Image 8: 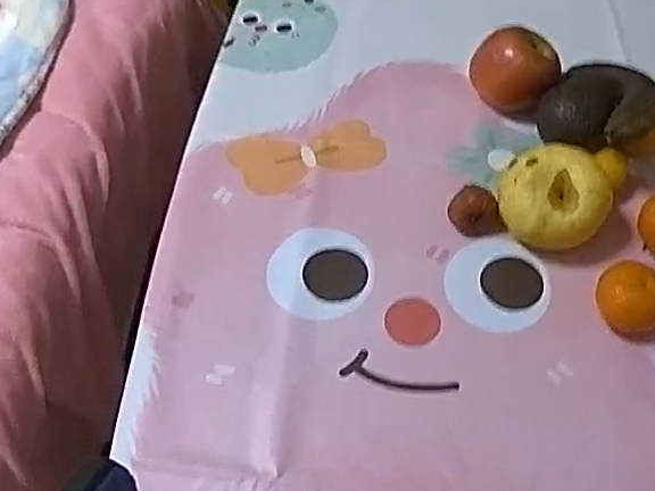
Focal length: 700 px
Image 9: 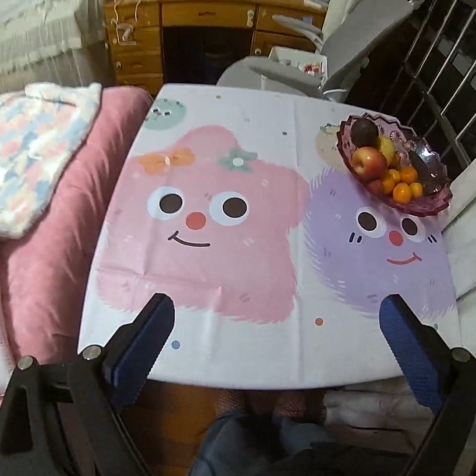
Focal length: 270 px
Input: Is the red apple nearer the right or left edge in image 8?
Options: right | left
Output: right
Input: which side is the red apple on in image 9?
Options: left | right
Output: right
